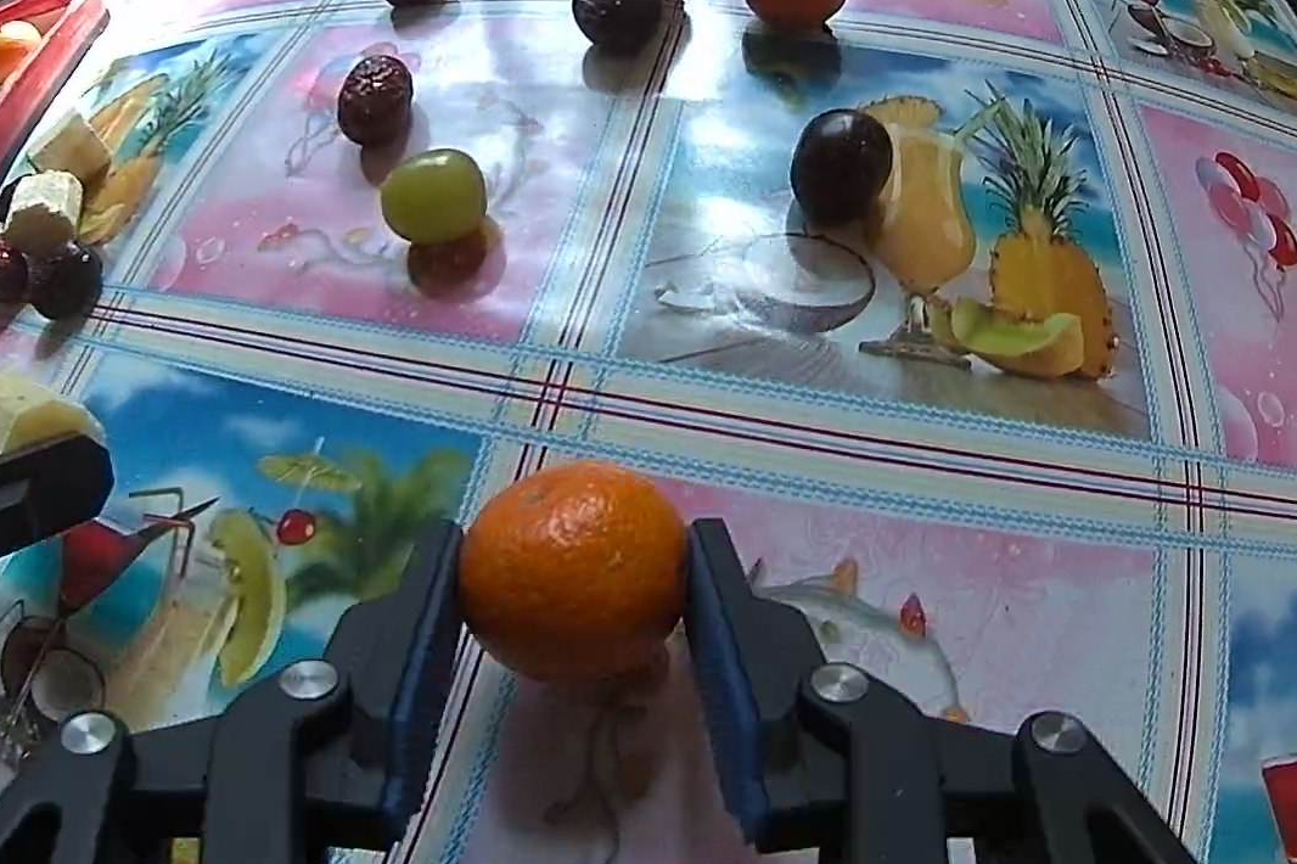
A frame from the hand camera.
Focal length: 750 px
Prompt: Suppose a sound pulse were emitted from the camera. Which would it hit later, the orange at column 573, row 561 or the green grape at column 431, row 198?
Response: the green grape

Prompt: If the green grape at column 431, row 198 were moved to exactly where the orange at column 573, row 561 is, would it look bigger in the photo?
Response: yes

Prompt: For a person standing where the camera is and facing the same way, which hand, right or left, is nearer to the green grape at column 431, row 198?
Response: left

